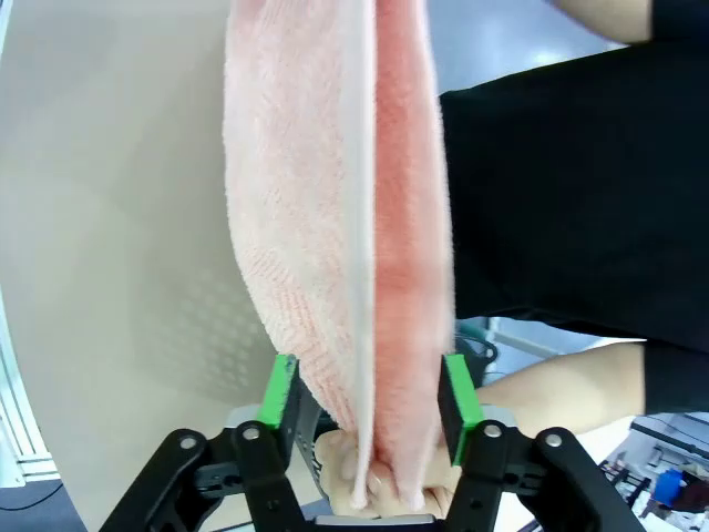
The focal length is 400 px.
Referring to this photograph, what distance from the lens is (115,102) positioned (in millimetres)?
403

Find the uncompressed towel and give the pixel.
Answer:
(332,166)

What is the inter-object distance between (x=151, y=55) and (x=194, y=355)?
0.400 meters

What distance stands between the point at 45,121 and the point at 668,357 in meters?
0.809

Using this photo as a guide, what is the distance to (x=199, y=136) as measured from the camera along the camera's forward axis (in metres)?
0.464

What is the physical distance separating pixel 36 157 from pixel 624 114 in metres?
0.688

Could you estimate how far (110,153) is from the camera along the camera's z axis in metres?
0.412

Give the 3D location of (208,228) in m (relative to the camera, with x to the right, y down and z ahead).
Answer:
(-0.189, -0.057, 0.490)

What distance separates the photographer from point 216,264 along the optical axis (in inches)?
19.77

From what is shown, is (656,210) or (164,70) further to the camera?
(164,70)

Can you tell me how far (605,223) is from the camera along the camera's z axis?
39.2 centimetres

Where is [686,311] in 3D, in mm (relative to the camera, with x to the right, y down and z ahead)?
(366, 43, 336)

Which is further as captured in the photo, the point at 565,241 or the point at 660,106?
the point at 565,241

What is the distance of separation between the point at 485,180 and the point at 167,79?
17.51 inches

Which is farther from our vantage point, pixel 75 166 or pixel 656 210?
pixel 75 166

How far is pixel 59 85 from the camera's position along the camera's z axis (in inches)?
14.18

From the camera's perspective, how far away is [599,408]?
38.0 cm

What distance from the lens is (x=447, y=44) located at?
5.503 ft
